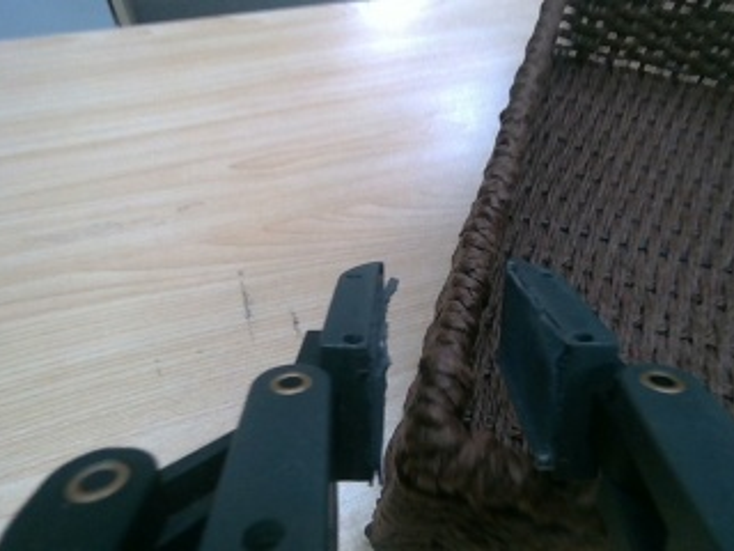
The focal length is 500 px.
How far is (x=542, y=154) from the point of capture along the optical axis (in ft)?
0.97

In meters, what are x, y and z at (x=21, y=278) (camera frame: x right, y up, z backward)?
(-0.170, -0.002, -0.253)

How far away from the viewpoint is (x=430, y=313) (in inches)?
9.74

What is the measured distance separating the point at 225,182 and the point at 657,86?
29.9cm

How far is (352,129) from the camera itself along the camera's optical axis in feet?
1.09

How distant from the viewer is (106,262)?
26.0 cm

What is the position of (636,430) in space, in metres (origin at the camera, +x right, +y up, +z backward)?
(0.035, -0.020, -0.062)

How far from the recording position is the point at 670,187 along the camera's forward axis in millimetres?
287

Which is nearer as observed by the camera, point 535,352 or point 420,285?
point 535,352

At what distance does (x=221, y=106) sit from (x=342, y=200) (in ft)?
0.39

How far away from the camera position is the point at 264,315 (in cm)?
24.4

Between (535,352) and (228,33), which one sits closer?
(535,352)

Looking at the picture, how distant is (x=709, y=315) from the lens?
234mm

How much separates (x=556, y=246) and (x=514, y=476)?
19.7cm

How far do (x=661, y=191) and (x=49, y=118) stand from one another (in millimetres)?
383

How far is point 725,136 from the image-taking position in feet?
1.02

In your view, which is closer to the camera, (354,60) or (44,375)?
(44,375)

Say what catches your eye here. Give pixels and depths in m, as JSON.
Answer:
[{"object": "basket", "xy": [682, 228], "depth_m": 0.268}]
